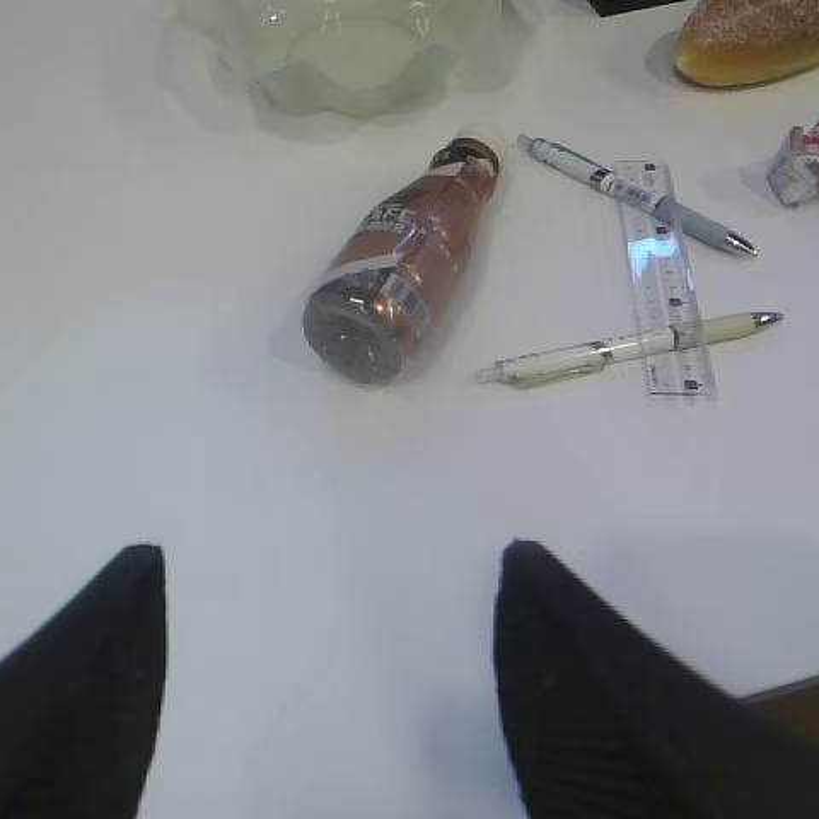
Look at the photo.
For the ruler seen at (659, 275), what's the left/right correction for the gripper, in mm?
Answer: 172 mm right
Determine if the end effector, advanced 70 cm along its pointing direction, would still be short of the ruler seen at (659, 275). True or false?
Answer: false
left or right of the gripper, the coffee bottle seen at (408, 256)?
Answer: right
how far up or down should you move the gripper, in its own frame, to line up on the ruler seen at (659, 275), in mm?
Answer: 32 mm down
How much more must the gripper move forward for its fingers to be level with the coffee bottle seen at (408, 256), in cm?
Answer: 27.8 cm
